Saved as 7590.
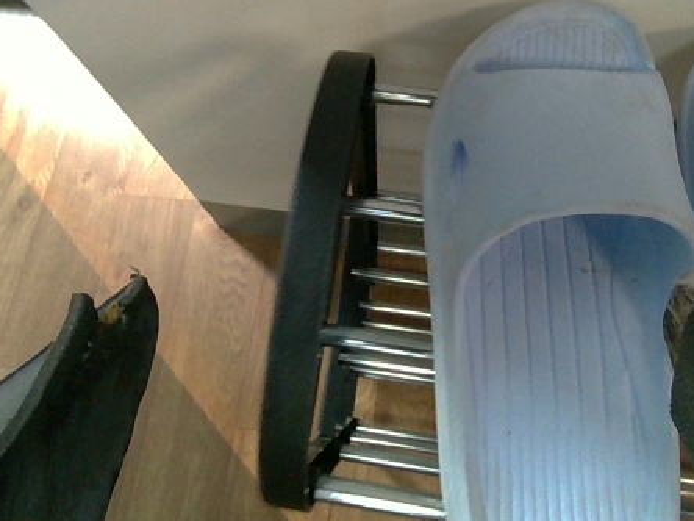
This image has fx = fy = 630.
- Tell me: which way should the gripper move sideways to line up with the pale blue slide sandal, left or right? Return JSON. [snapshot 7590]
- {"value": "right"}
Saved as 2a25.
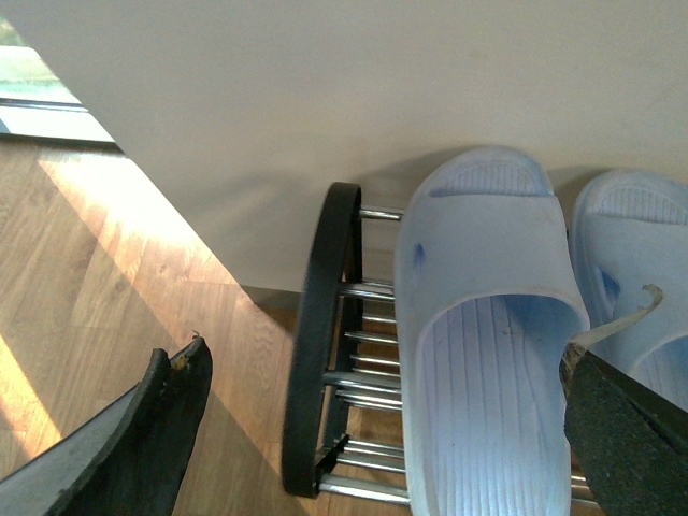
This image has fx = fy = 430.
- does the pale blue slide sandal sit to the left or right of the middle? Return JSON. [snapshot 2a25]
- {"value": "right"}
